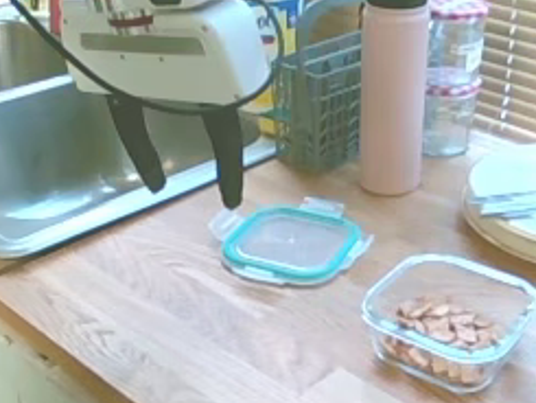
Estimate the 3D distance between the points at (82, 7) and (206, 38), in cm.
13.6
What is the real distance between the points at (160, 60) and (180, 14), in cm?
6.1
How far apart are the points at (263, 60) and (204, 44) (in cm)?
4.6
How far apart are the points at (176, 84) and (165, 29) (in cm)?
4.4
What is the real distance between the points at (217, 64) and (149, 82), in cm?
8.3
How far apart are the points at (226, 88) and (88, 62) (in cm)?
15.6
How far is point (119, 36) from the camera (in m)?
0.70
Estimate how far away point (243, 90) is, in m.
0.65
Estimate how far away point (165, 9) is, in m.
0.64
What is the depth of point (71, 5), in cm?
71.1
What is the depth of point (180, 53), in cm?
66.3
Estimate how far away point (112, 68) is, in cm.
71.9
